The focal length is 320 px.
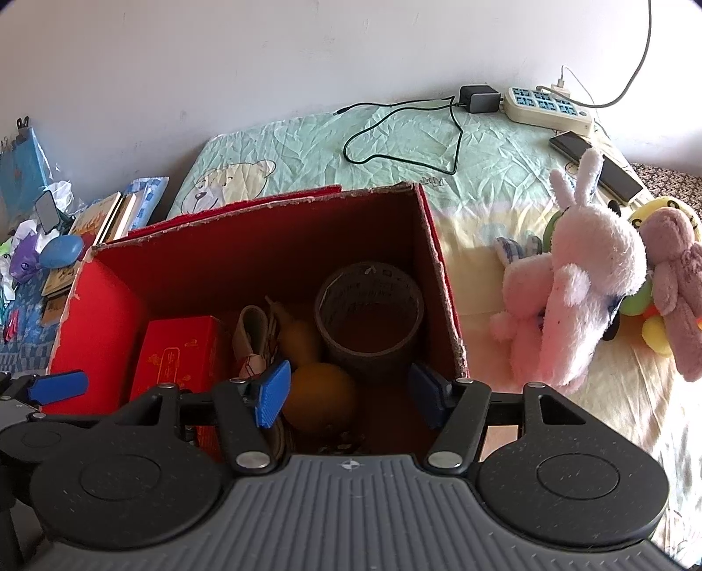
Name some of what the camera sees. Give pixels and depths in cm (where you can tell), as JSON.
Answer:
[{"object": "mauve plush", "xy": [676, 272]}, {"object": "power strip", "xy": [549, 106], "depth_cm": 43.0}, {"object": "black cable", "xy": [452, 149]}]

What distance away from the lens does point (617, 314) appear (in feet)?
0.750

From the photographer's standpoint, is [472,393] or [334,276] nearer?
[472,393]

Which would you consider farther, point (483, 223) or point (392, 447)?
point (483, 223)

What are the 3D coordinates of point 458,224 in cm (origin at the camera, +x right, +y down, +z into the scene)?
(12.0, -6.8, 35.2)

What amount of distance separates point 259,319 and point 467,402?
22.0 cm

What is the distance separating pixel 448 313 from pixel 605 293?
11.3 centimetres

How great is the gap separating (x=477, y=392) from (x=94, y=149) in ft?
2.757

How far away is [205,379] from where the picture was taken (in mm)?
243

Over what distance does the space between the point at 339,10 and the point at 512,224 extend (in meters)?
0.430

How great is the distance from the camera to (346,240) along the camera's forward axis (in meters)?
0.248

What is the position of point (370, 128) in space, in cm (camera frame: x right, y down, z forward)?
(2.9, -24.4, 47.3)

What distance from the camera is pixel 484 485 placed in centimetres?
4.8

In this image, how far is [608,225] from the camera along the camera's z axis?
156 mm

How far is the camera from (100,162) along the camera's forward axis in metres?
0.559

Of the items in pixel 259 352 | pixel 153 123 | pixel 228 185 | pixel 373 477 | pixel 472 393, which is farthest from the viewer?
pixel 153 123

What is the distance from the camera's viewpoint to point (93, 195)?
629 millimetres

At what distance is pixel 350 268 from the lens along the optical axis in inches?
10.36
